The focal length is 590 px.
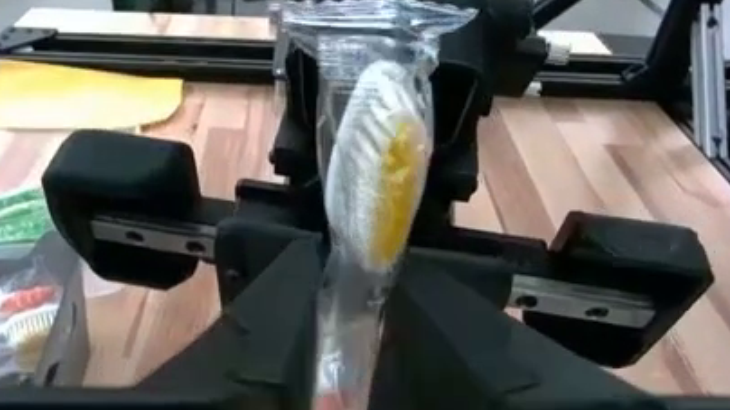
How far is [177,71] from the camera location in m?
0.62

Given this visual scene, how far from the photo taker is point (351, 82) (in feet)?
0.37

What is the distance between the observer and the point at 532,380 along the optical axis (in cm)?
6.4

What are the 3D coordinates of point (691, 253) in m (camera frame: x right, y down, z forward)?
(0.085, 0.013, 0.164)

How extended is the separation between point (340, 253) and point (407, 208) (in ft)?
0.05

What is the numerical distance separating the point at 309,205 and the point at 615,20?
3.44 metres

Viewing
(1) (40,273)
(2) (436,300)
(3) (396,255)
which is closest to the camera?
(2) (436,300)

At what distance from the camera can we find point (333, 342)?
4.38 inches

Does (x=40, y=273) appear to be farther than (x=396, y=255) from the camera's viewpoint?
Yes

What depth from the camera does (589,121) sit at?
25.41 inches

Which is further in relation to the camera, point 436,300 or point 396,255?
point 396,255

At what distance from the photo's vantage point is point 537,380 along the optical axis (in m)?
0.06

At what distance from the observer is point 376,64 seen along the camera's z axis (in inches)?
4.54

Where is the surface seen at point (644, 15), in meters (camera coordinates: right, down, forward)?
(1.500, -1.032, 3.294)

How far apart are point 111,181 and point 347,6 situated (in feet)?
0.27

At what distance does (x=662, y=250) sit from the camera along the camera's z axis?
6.43 inches

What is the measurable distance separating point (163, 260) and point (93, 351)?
0.689 feet

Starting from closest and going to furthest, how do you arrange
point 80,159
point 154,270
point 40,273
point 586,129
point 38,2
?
1. point 80,159
2. point 154,270
3. point 40,273
4. point 586,129
5. point 38,2

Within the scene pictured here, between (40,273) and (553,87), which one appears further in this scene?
(553,87)

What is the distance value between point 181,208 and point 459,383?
0.12m

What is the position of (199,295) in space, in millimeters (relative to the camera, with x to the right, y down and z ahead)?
(-115, 62, 398)

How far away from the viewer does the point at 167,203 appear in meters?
0.17

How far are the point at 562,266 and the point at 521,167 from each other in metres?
0.40
